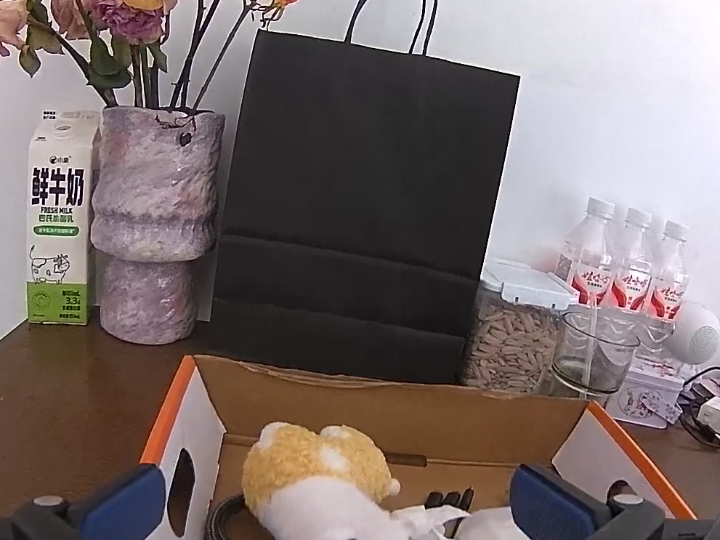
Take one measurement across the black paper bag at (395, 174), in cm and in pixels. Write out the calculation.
Real size ≈ 24.7 cm
Endpoints: (236, 145), (496, 193)
Apparent size = sqrt((496 - 236)^2 + (193 - 145)^2) = 264 px
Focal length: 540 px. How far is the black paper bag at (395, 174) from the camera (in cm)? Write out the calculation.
Distance from the camera = focal length * real size / apparent size = 540 * 24.7 / 264 = 50.5 cm
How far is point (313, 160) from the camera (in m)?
0.486
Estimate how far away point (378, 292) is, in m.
0.526
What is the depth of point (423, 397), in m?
0.408
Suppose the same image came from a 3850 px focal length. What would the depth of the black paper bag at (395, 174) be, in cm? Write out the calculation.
Distance from the camera = focal length * real size / apparent size = 3850 * 24.7 / 264 = 360.2 cm
